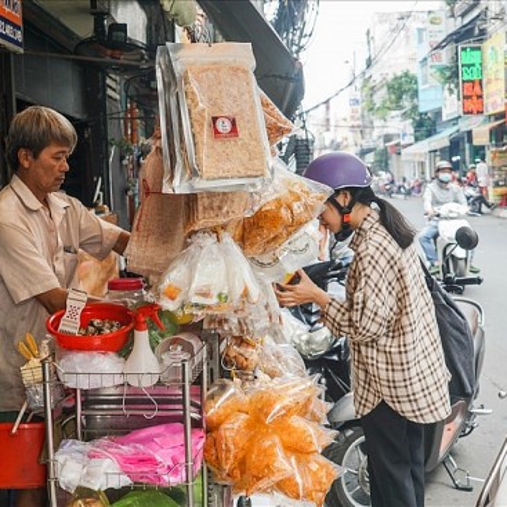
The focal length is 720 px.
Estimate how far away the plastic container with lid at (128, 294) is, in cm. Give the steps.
Edge pixels: (106, 293), (146, 293)
True span ≈ 14.5 cm
Span in pixels = 146 − 106 = 40 px
Distance = focal length × true span / span in pixels = 720 × 14.5 / 40 = 261.0 cm
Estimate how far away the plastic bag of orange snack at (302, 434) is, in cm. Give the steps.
Edge pixels: (272, 422), (328, 445)
True span ≈ 19.6 cm
Span in pixels = √((328 − 272)² + (445 − 422)²) = 61 px
Distance = focal length × true span / span in pixels = 720 × 19.6 / 61 = 231.3 cm
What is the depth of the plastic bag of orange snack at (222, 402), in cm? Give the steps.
Edge pixels: (220, 379), (220, 425)
True span ≈ 15.1 cm
Span in pixels = 425 − 379 = 46 px
Distance = focal length × true span / span in pixels = 720 × 15.1 / 46 = 236.3 cm
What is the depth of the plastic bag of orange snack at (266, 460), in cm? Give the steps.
Edge pixels: (262, 434), (262, 492)
True span ≈ 18.2 cm
Span in pixels = 492 − 434 = 58 px
Distance = focal length × true span / span in pixels = 720 × 18.2 / 58 = 225.9 cm
